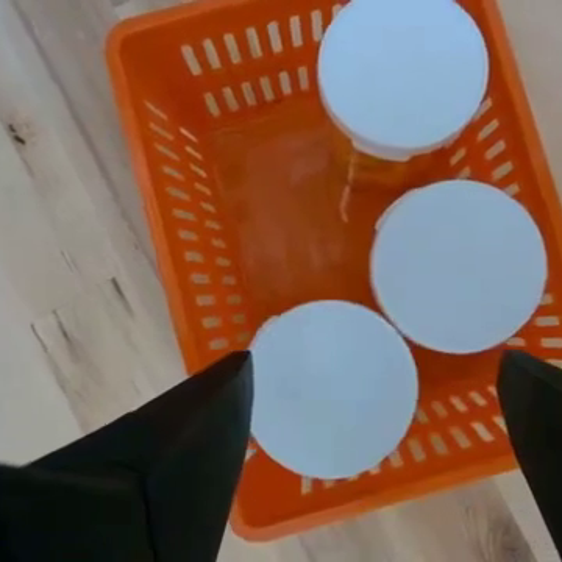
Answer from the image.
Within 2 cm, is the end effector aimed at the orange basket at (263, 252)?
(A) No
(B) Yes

A

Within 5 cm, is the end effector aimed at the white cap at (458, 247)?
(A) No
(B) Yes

B

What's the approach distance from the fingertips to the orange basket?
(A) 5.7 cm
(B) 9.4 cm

B

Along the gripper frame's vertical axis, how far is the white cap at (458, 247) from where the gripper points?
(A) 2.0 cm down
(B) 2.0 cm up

B

